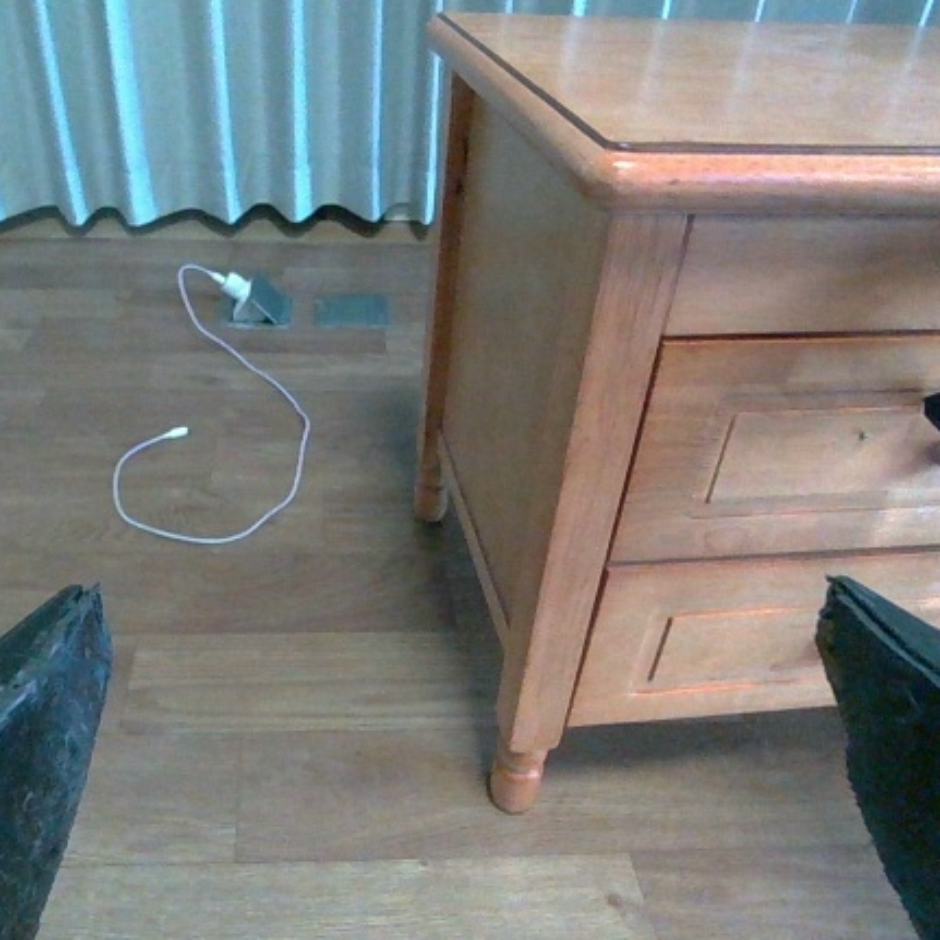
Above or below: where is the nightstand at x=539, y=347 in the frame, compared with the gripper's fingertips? The nightstand at x=539, y=347 appears above the gripper's fingertips in the frame.
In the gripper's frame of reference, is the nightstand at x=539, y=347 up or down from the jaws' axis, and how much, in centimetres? Shift 13.6 cm down.
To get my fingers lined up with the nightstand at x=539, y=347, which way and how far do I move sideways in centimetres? My estimate is 9.5 cm right.
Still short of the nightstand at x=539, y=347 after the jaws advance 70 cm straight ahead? no
